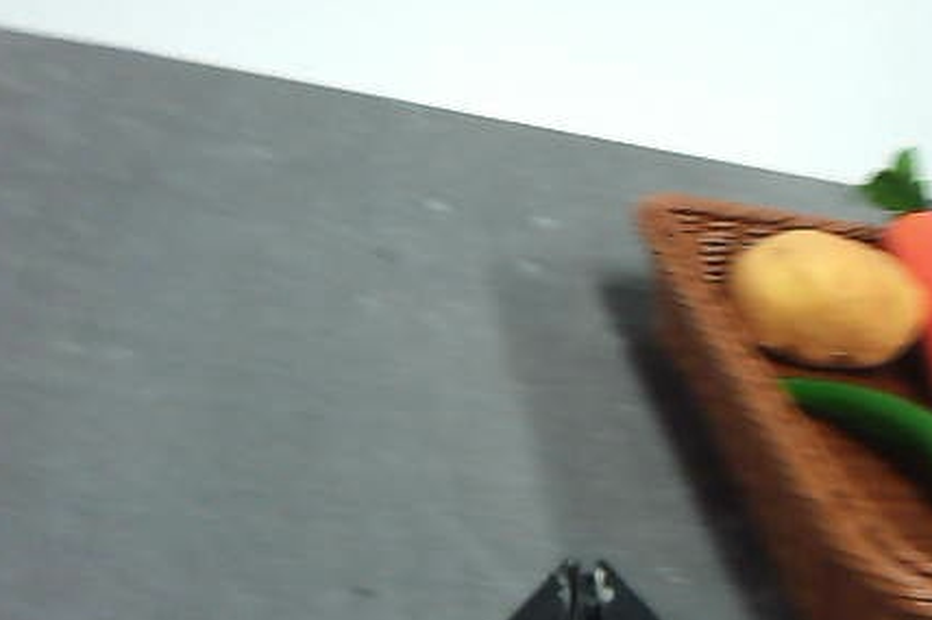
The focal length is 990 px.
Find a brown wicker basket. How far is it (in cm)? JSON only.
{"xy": [904, 605], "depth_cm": 26.3}
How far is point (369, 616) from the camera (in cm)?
29.0
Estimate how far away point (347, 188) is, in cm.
55.8
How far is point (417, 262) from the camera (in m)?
0.498
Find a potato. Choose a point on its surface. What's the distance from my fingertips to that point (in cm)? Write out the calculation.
Where the fingertips would meet: pixel (584, 594), depth ~ 13.3 cm
Potato: pixel (826, 301), depth ~ 44.7 cm
Ahead = object depth - fingertip depth = 44.7 - 13.3 = 31.4 cm
Right of the fingertips ~ 10.9 cm
Down from the fingertips ~ -6.9 cm
Distance = sqrt(ahead**2 + right**2 + down**2) = sqrt(31.4**2 + 10.9**2 + (-6.9)**2) = 33.9 cm
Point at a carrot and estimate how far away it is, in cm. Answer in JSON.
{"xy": [928, 240], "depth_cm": 48.8}
